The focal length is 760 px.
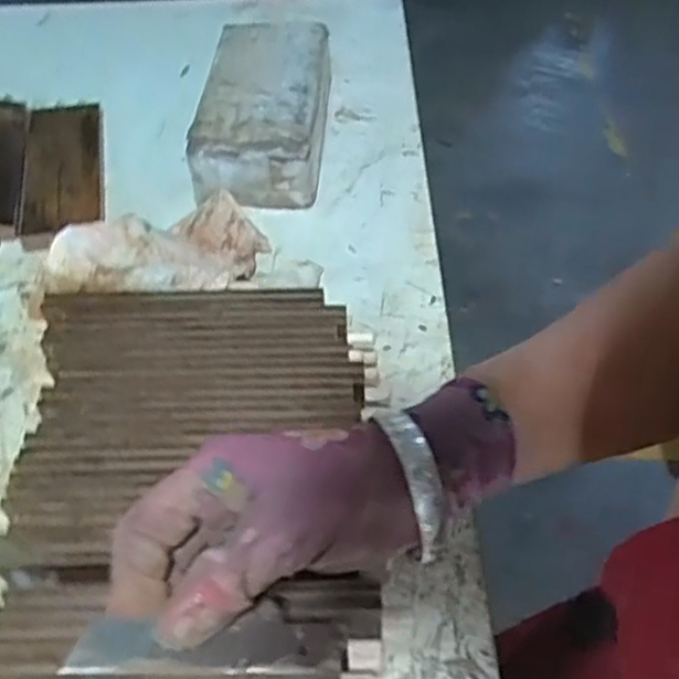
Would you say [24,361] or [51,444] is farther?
[24,361]

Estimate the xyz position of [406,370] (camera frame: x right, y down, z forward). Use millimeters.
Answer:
(48, 22, 537)

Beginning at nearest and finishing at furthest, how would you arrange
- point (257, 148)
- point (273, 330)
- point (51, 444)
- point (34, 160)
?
1. point (51, 444)
2. point (273, 330)
3. point (257, 148)
4. point (34, 160)

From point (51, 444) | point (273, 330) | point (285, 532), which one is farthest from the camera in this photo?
point (273, 330)

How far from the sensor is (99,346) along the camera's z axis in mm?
476

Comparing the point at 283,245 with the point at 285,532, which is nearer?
the point at 285,532

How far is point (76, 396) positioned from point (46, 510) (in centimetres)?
7.3

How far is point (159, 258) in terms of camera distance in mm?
533

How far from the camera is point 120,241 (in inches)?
20.71

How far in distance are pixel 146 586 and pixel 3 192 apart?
49.1cm

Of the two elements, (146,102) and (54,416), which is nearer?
(54,416)

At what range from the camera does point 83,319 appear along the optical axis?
0.491 meters

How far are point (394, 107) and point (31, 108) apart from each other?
36.3 cm

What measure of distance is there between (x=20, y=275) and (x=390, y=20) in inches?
19.78

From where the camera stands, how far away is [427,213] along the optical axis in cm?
64.6

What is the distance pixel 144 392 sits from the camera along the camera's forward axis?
1.477ft

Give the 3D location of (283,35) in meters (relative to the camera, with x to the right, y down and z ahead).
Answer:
(-0.054, -0.288, 0.712)

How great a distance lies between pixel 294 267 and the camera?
0.600m

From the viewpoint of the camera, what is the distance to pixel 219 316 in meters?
0.486

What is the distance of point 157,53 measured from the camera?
31.70 inches

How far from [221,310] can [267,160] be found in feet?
0.573

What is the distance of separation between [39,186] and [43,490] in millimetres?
349

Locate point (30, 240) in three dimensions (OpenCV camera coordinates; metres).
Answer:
(-0.255, -0.082, 0.626)
